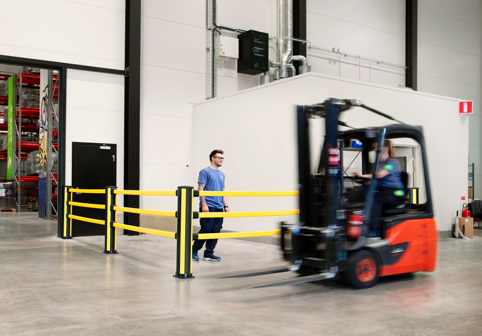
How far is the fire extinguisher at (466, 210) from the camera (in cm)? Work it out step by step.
Edge pixels: (466, 203), (466, 217)
Physical span ~ 36.3 cm
Span in pixels = 217 - 203 = 14 px
Focal length ~ 450 px
Depth = focal length * physical span / span in pixels = 450 * 36.3 / 14 = 1166.8 cm
